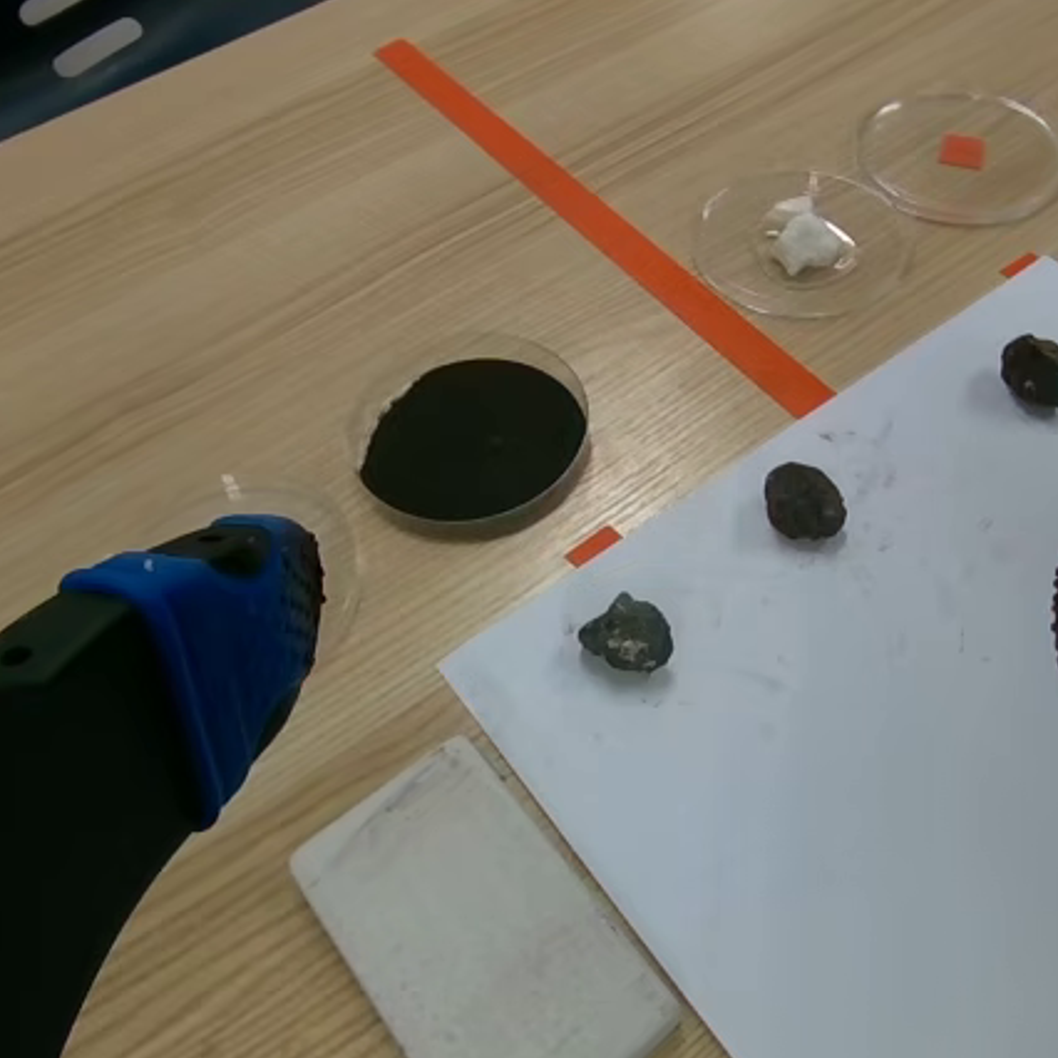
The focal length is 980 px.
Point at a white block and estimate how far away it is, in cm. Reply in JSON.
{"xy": [480, 930], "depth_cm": 25.9}
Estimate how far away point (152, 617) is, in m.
0.09
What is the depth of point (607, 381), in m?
0.38
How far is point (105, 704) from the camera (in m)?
0.08
